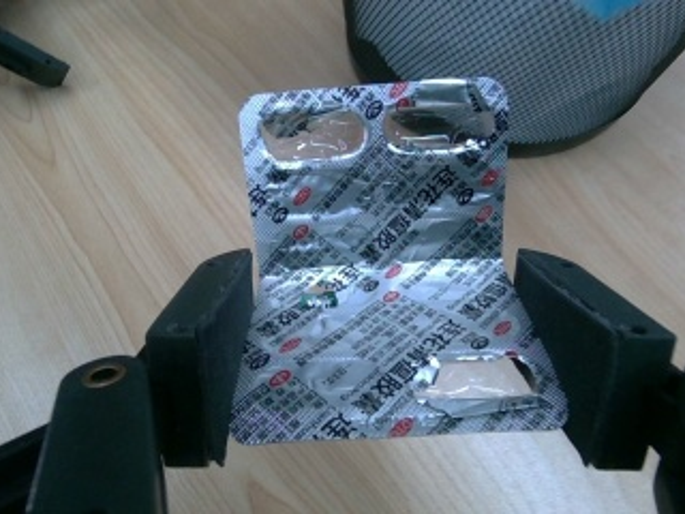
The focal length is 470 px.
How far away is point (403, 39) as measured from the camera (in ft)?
0.779

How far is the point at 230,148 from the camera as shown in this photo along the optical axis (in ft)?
0.893

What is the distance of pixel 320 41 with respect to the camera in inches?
11.99

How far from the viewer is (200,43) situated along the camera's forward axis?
0.308 m

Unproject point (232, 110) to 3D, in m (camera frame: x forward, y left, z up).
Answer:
(0.283, 0.067, 0.089)

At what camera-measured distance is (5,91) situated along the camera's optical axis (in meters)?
0.298

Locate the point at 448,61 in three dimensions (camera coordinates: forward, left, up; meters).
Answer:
(0.229, -0.052, 0.097)

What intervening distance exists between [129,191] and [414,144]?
21.2 cm

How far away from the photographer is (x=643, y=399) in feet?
0.230

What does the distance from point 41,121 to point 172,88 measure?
0.082m

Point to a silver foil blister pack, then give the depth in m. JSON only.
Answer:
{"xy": [375, 258], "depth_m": 0.112}

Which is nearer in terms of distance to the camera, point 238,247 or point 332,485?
point 332,485

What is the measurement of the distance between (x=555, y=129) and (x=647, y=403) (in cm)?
20.6

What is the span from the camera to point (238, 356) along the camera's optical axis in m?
0.089

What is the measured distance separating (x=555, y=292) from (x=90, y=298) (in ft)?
0.746

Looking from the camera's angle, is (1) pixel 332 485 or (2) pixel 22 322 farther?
(2) pixel 22 322

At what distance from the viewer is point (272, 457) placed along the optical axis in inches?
7.98

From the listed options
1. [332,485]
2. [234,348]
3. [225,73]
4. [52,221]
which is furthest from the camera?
[225,73]
